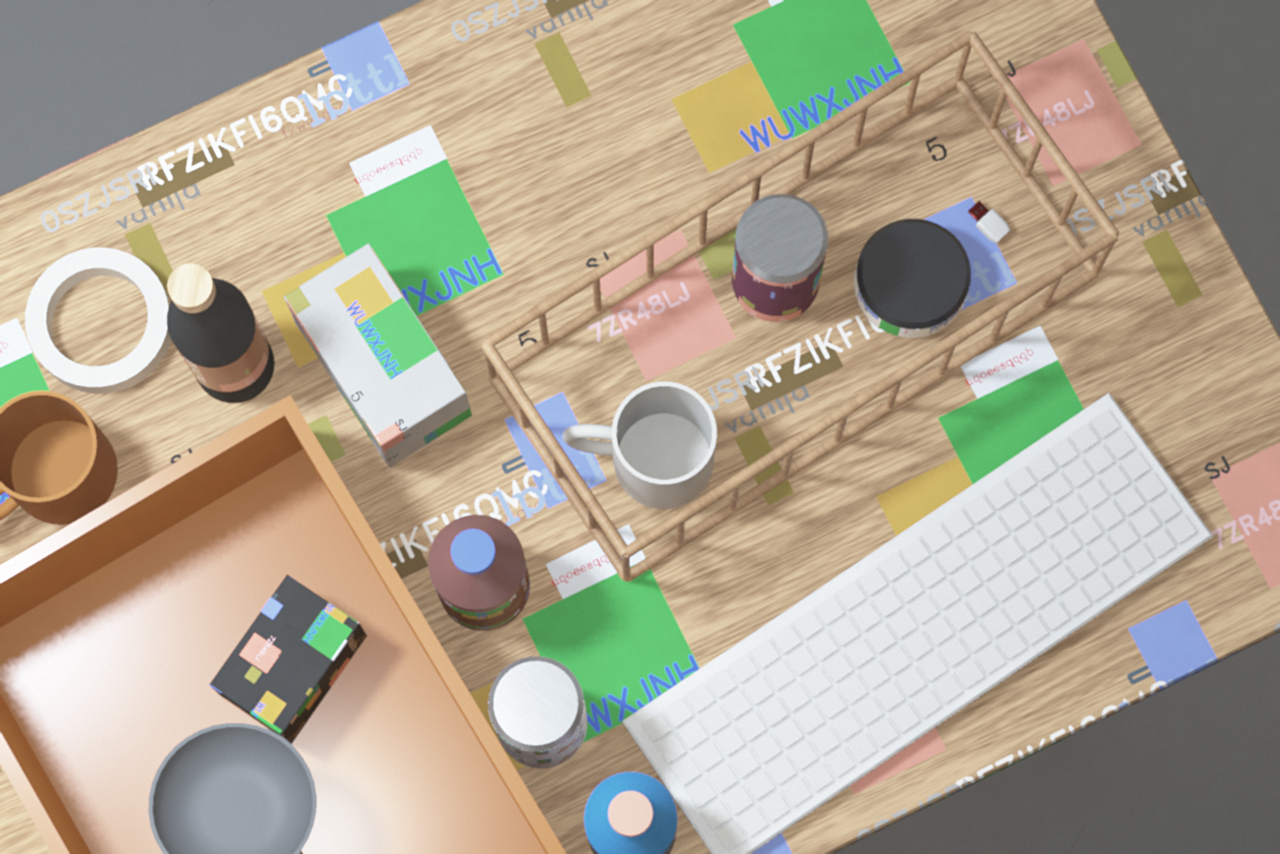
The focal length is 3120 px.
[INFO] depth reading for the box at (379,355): 2.2 metres
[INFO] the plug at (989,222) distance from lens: 2.3 metres
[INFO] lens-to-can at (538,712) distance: 2.1 metres
